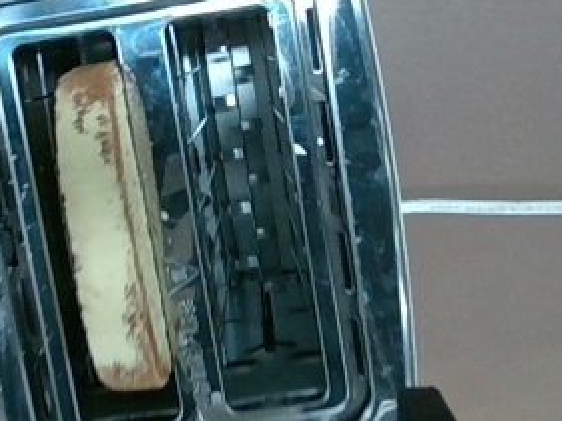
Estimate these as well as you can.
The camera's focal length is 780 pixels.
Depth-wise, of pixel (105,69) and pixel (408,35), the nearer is pixel (105,69).
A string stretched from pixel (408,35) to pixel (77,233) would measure 10.5 inches.
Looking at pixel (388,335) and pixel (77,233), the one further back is pixel (388,335).
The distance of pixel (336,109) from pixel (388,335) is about 3.2 inches.
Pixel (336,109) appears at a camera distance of 10.4 inches.
